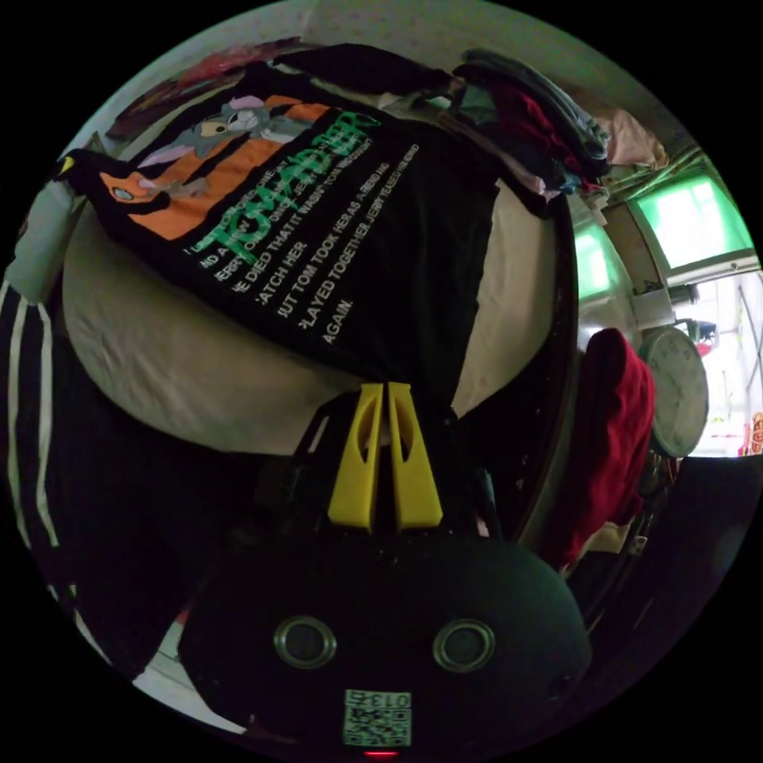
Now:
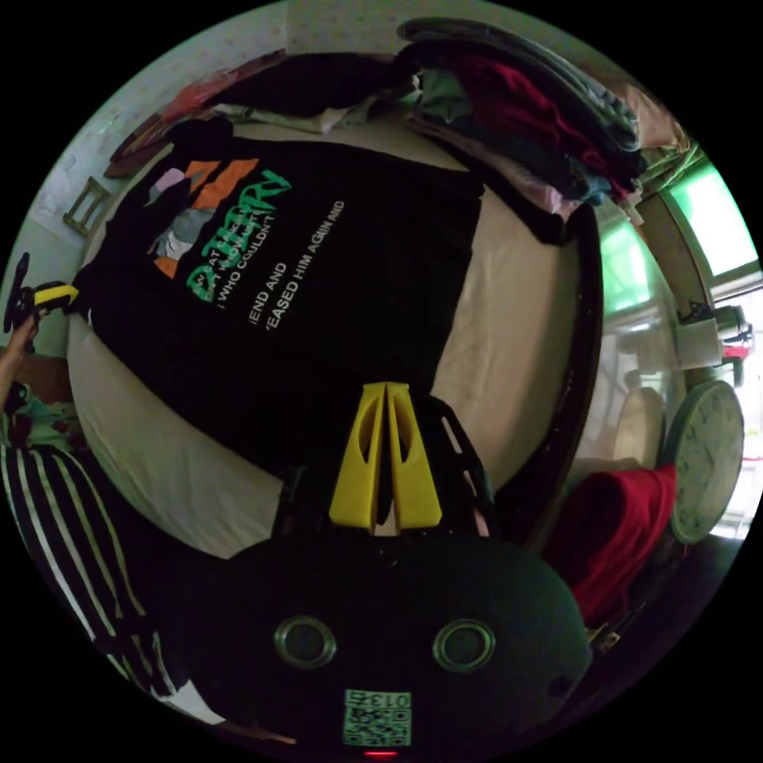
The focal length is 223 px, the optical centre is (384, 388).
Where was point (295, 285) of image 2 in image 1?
[397, 179]
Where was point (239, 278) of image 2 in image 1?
[351, 163]
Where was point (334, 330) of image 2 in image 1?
[428, 208]
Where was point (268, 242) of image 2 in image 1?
[371, 152]
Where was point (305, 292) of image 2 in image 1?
[405, 184]
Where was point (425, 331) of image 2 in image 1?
[478, 227]
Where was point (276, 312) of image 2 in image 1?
[386, 188]
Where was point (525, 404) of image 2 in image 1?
[534, 291]
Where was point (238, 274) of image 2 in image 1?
[349, 161]
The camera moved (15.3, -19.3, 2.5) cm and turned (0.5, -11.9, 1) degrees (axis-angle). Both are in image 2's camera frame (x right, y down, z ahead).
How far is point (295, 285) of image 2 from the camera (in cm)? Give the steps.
Same point in image 1: (397, 179)
Lens distortion: too large to triangulate
Depth ≈ 20.5 cm
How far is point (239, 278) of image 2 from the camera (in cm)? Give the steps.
Same point in image 1: (351, 163)
Lens distortion: too large to triangulate
Depth ≈ 19.9 cm
